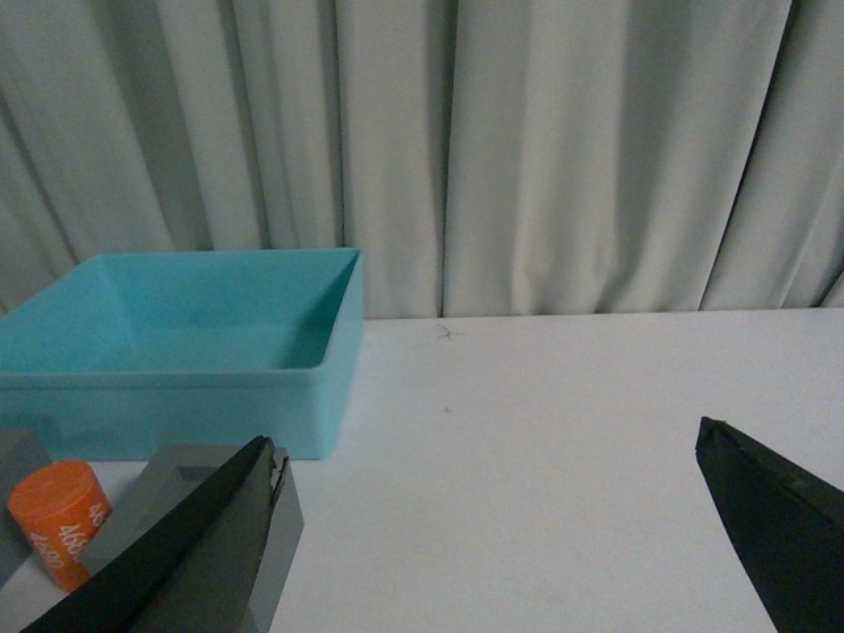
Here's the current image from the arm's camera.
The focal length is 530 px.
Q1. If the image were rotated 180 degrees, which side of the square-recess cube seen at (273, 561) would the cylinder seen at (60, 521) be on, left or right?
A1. right

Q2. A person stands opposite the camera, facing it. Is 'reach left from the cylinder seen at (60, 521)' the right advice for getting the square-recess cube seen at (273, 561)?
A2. yes

